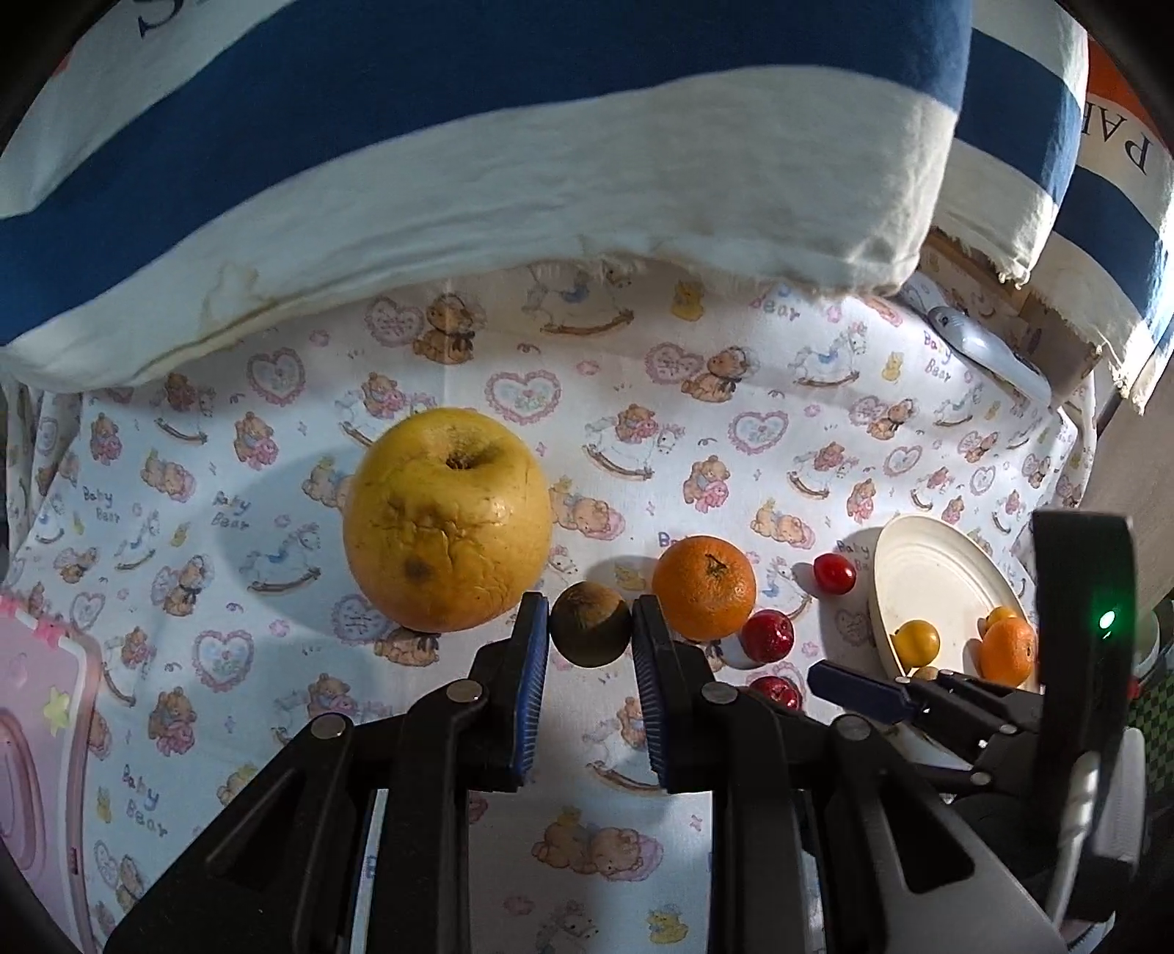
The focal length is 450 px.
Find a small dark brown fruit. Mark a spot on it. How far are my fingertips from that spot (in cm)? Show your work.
Where the fingertips would meet: at (583, 607), depth ≈ 13.1 cm
Small dark brown fruit: at (591, 624), depth ≈ 11.5 cm
Ahead = object depth - fingertip depth = 11.5 - 13.1 = -1.6 cm
Right of the fingertips ≈ 0.2 cm
Down from the fingertips ≈ 0.1 cm
Straight-line distance = √(ahead² + right² + down²) = √((-1.6)² + 0.2² + 0.1²) = 1.6 cm
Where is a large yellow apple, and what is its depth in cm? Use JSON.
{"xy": [448, 518], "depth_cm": 14.3}
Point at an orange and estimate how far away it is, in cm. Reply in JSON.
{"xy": [703, 585], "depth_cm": 18.7}
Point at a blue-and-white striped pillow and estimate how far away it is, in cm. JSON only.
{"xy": [478, 162], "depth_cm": 9.1}
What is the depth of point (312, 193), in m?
0.089
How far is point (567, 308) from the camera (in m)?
0.181
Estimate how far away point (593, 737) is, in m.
0.166
